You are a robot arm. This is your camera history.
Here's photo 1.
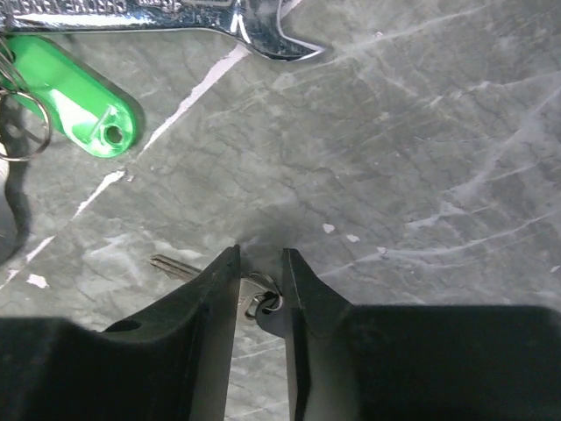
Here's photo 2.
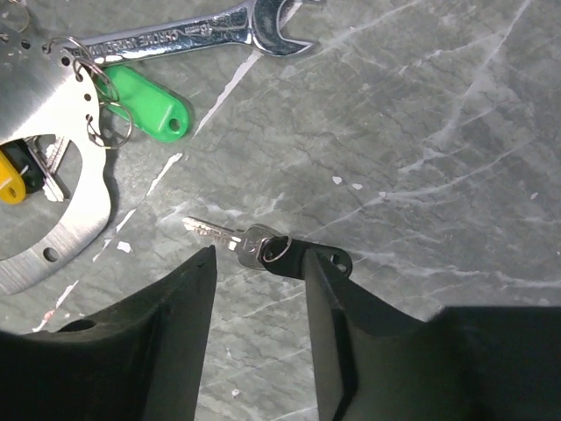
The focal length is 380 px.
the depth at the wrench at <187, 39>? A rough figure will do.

Looks like 174 mm.

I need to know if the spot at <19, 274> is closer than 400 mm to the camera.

yes

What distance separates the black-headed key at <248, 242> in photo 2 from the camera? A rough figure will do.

It's about 205 mm away.

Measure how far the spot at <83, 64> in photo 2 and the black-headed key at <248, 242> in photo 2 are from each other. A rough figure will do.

approx 118 mm

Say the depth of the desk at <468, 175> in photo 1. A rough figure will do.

About 142 mm from the camera.

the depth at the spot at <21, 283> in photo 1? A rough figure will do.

Close to 156 mm.

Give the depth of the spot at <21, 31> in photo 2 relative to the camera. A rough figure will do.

The camera is 176 mm from the spot at <21, 31> in photo 2.

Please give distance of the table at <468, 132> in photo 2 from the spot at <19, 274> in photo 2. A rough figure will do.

Approximately 255 mm.

